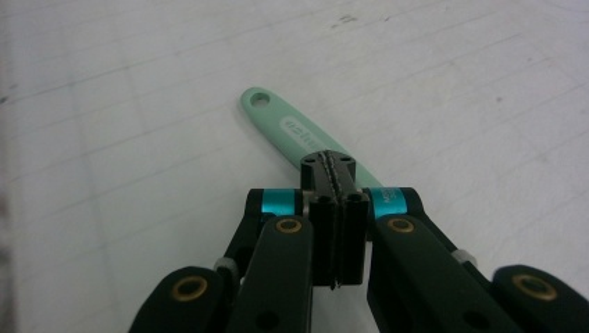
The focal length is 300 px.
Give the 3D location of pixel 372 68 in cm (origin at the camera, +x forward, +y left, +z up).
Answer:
(14.3, -3.7, 4.6)

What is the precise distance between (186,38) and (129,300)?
0.388ft

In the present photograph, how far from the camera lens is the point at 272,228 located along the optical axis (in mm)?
68

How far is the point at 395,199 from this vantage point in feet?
0.264

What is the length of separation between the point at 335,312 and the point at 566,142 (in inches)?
4.74

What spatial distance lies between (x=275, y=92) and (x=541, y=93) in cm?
12.2

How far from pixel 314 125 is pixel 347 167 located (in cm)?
4.0

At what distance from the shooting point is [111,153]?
0.117m

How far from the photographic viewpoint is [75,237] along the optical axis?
102mm

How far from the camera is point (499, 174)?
0.119 metres

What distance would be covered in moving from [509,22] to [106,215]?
0.212m

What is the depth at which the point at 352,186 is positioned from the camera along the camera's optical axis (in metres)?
0.080

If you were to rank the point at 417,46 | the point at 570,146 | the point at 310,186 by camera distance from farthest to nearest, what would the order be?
the point at 417,46 > the point at 570,146 > the point at 310,186

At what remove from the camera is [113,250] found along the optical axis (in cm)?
10.0

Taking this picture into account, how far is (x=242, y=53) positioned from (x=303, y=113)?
1.78 inches

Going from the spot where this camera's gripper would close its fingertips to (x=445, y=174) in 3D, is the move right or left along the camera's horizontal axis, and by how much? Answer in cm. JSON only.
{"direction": "right", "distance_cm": 5.1}

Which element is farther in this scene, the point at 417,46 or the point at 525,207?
the point at 417,46

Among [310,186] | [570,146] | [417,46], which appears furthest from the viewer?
[417,46]

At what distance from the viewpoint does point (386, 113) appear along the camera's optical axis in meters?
0.131

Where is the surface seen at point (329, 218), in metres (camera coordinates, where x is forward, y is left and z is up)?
(0.075, -0.009, -0.013)

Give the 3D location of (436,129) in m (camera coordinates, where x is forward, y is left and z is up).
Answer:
(0.128, -0.061, 0.015)

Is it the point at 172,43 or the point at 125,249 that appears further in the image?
the point at 172,43

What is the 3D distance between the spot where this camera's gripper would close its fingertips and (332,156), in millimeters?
20

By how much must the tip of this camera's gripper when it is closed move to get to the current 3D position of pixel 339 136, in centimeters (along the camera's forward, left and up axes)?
(1.2, -1.0, 1.9)

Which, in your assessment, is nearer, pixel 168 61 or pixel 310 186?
pixel 310 186

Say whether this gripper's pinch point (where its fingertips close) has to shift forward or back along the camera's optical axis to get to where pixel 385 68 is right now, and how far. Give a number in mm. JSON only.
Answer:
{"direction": "forward", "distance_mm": 30}

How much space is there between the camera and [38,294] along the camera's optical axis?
9.3 centimetres
